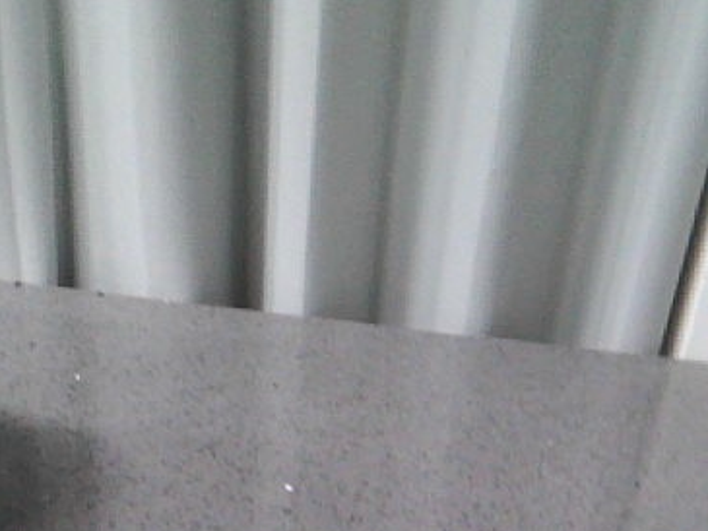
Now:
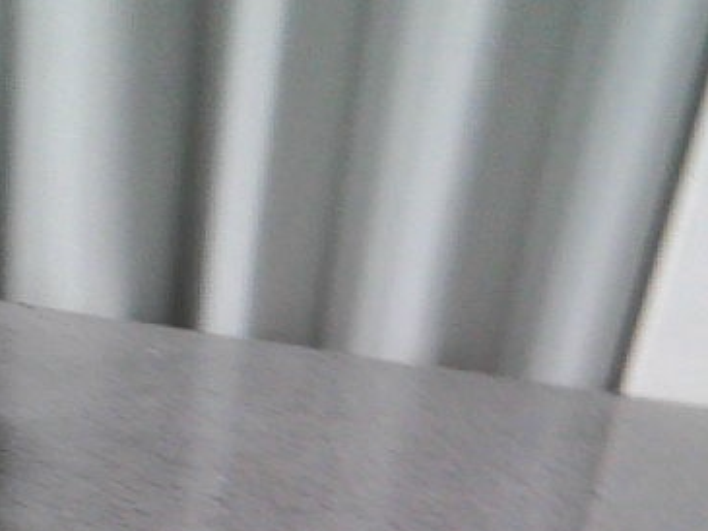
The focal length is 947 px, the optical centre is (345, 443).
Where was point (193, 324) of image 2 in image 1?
[256, 301]
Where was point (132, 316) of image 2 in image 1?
[199, 299]
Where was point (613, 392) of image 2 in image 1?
[663, 357]
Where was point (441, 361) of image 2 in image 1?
[494, 330]
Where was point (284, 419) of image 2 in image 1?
[344, 413]
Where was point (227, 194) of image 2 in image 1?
[284, 179]
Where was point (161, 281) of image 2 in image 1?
[225, 262]
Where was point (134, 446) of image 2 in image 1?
[209, 454]
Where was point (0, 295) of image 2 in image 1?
[75, 283]
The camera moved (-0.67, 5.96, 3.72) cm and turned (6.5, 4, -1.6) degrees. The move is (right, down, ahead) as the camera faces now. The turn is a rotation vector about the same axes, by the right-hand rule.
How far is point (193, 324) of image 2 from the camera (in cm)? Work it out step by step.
In image 1: (256, 301)
Lens distortion: small
With the camera's turn undone = (256, 301) rotated by (-6.5, -4, 1.6) degrees = (193, 405)
Shift in y = 405 - 324 = 81 px
Pixels from centre = 405 - 443 = -38 px
Depth = (focal length * move down - pixels from centre * move ahead) / shift = (947 * 5.96 - (-38) * 3.72) / 81 = (5644.12 - (-141.36)) / 81 = 5785.48 / 81 = 71.4 cm
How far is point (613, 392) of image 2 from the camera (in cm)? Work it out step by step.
In image 1: (663, 357)
Lens distortion: small
With the camera's turn undone = (663, 357) rotated by (-6.5, -4, 1.6) degrees = (591, 473)
Shift in y = 473 - 392 = 81 px
Pixels from centre = 473 - 443 = 30 px
Depth = (focal length * move down - pixels from centre * move ahead) / shift = (947 * 5.96 - 30 * 3.72) / 81 = (5644.12 - 111.6) / 81 = 5532.52 / 81 = 68.3 cm
